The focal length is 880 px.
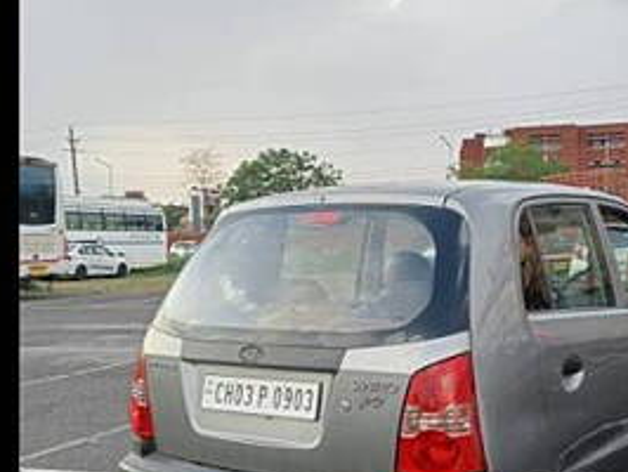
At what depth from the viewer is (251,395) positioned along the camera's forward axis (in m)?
2.93

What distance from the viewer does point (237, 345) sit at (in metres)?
2.99

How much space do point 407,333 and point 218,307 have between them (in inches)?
30.4

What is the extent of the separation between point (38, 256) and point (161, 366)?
25172mm

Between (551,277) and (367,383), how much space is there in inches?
35.2

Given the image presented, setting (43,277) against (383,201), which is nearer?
(383,201)

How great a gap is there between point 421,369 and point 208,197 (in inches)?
1887

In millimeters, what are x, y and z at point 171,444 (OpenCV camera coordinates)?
(-495, 733, 3154)

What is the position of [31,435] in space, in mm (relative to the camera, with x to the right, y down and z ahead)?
(-2172, 1561, 7178)

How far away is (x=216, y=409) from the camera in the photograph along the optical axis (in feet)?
9.92

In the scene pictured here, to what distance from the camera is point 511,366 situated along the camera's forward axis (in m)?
2.76

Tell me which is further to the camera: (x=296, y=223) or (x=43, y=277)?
(x=43, y=277)

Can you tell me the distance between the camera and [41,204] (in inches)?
1005

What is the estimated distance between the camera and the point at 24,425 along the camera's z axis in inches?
297

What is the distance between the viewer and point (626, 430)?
134 inches

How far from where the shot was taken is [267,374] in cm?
290

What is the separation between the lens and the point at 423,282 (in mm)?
2800

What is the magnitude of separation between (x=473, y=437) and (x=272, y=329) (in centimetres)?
76

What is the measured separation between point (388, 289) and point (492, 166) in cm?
4661

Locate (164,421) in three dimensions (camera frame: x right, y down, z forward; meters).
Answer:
(-0.52, 0.65, 3.18)
